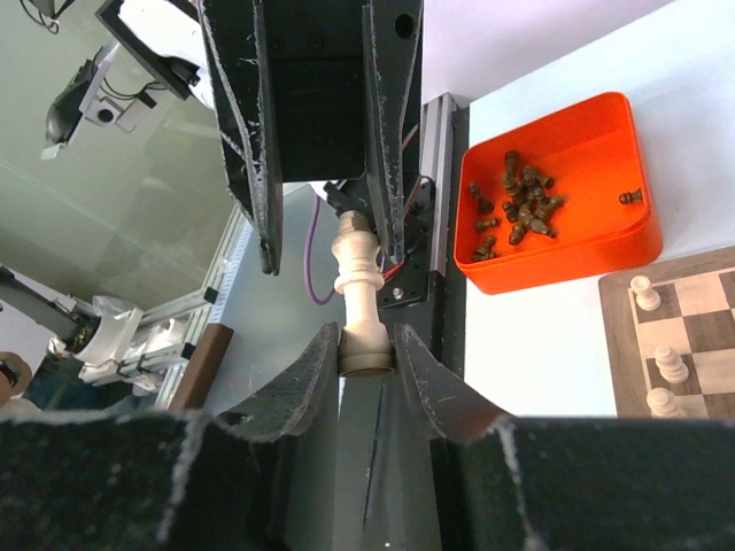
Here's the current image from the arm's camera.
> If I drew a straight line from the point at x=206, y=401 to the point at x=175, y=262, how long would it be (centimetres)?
Looks like 118.6 centimetres.
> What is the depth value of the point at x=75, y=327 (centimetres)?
Maybe 94.0 centimetres.
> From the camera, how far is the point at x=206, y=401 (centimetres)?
I'd estimate 72.0 centimetres.
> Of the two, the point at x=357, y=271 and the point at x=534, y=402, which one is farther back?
That's the point at x=534, y=402.
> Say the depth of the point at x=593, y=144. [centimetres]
50.8 centimetres, roughly.
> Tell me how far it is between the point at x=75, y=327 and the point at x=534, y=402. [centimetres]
My estimate is 94.4 centimetres.
